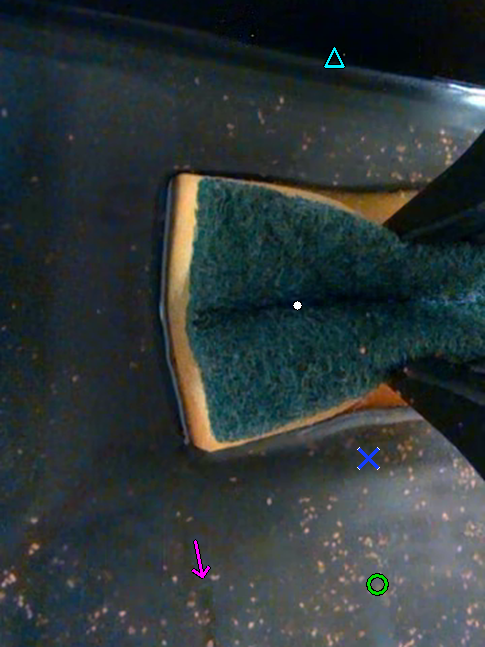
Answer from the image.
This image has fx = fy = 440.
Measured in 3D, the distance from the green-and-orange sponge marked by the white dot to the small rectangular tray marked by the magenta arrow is 6.6 centimeters.
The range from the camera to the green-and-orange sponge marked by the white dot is 8.8 centimeters.
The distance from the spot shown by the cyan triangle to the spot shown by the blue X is 10.0 centimeters.
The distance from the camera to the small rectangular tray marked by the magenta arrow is 10.3 centimeters.
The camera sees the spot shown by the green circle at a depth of 10.9 centimeters.
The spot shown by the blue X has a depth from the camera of 10.9 centimeters.
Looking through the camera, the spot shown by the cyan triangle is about 10.5 centimeters away.
